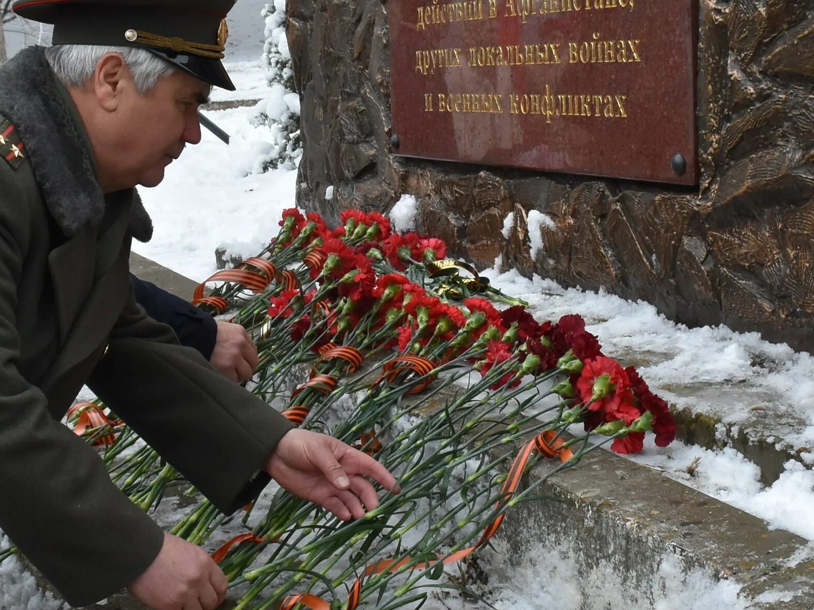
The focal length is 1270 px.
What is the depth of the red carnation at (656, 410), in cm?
212.9
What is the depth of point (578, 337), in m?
2.21
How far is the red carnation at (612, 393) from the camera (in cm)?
209.8
